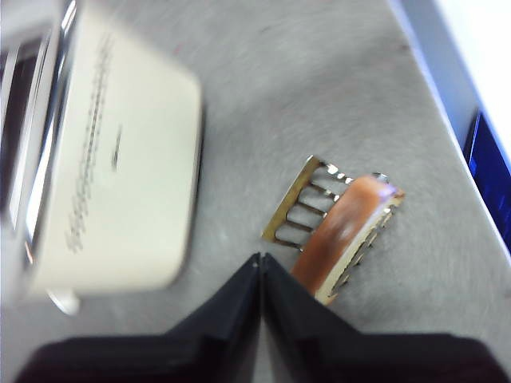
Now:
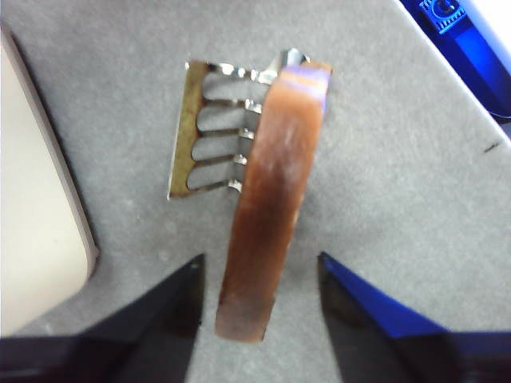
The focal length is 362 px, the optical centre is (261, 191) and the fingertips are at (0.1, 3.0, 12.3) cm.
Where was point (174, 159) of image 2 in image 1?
[272, 216]
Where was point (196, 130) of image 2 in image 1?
[296, 200]
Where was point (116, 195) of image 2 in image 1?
[218, 228]
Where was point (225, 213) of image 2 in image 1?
[290, 268]
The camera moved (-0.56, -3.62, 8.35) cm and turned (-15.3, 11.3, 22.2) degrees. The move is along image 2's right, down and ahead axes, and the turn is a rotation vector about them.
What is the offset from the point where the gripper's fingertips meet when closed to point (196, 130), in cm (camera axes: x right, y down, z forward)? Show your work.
Same point in image 1: (296, 200)
Lens distortion: small
With the camera's turn undone = (296, 200) rotated by (15.3, -11.3, -22.2) degrees = (207, 103)
Parallax in y = 103 - 130 = -27 px
Pixels from centre = 103 - 191 = -88 px
Depth = (focal length · move down - pixels from centre · move ahead) / parallax = (362 · (-3.62) - (-88) · 8.35) / (-27) = (-1310.44 - (-734.8)) / (-27) = -575.64 / (-27) = 21.3 cm
Right of the camera = (x - centre x) · depth / focal length = (196 - 261) · 21.3 / 362 = -3.8 cm
Down from the camera = (y - centre y) · depth / focal length = (130 - 191) · 21.3 / 362 = -3.6 cm
From the fingertips = (right, down, depth) - fingertips = (-3.8, -3.6, 21.3) - (0.1, 3.0, 12.3) = (-3.9, -6.6, 9.0) cm
Between the fingers? no
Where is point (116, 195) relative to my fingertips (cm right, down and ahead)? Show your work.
Same point in image 1: (218, 228)
Lens distortion: small
With the camera's turn undone = (218, 228) rotated by (15.3, -11.3, -22.2) degrees = (143, 161)
Parallax in y = 161 - 195 = -34 px
Pixels from centre = 161 - 191 = -30 px
Depth = (focal length · move down - pixels from centre · move ahead) / parallax = (362 · (-3.62) - (-30) · 8.35) / (-34) = (-1310.44 - (-250.5)) / (-34) = -1059.94 / (-34) = 31.2 cm
Right of the camera = (x - centre x) · depth / focal length = (116 - 261) · 31.2 / 362 = -12.5 cm
Down from the camera = (y - centre y) · depth / focal length = (195 - 191) · 31.2 / 362 = 0.3 cm
From the fingertips = (right, down, depth) - fingertips = (-12.5, 0.3, 31.2) - (0.1, 3.0, 12.3) = (-12.6, -2.7, 18.9) cm
Between the fingers? no
